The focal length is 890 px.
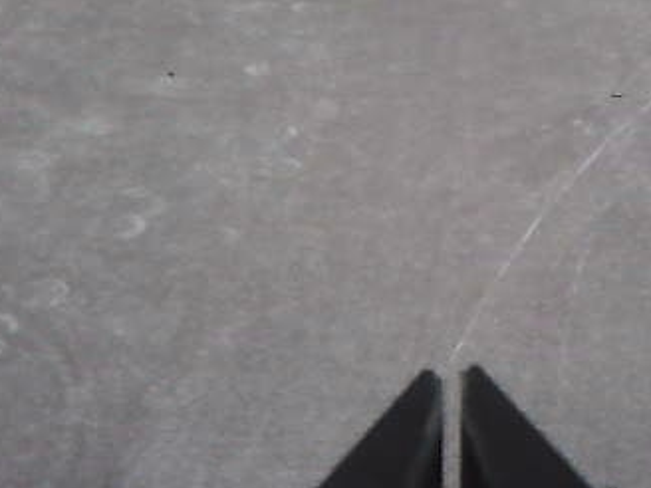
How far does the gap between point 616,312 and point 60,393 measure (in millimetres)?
185

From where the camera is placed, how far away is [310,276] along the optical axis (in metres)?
0.328

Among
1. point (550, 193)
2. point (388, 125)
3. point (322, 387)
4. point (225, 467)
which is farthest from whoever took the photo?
point (388, 125)

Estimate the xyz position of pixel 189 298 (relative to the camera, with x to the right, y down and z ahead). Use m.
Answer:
(-0.046, 0.018, 0.319)

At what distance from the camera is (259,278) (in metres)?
0.327

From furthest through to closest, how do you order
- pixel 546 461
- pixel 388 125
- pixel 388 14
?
1. pixel 388 14
2. pixel 388 125
3. pixel 546 461

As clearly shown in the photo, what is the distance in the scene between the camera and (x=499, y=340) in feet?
0.994

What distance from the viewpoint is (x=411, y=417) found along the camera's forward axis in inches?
4.19

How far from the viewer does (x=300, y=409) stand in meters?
0.279

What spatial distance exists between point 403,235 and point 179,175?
0.098 metres

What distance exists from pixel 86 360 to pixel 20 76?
0.651 ft

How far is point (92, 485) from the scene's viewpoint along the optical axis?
259mm

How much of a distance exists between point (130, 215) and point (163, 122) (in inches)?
2.79

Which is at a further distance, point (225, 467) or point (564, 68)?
point (564, 68)

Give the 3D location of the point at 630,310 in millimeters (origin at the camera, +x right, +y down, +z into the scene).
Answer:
(110, 25, 315)

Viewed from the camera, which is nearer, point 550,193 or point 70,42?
point 550,193

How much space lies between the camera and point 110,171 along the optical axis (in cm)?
38.0

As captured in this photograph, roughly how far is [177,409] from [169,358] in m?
0.022

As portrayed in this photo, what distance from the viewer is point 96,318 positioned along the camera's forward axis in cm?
31.1

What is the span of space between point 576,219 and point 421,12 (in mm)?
214

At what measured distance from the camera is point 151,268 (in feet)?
1.086

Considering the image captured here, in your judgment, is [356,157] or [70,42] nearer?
[356,157]

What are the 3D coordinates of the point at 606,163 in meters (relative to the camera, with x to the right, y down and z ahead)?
(0.127, -0.036, 0.393)
